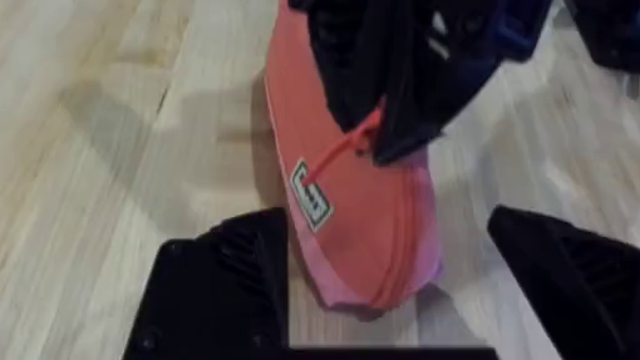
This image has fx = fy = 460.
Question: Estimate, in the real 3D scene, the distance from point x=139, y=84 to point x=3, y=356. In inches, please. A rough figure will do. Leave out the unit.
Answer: 8

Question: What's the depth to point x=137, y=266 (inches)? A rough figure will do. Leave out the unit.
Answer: 10

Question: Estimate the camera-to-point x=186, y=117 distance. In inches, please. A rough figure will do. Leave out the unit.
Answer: 13

